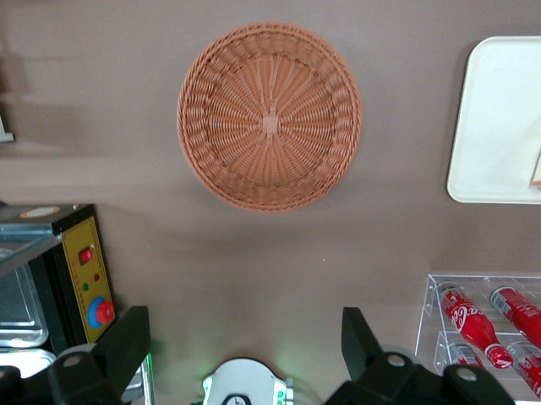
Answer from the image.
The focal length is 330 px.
lateral correction for the basket seen at (269, 126) = right: 9 millimetres
forward end effector travel left to the basket seen at (269, 126) = 419 millimetres
the basket seen at (269, 126) up/down offset (gripper frame) = up: 121 millimetres
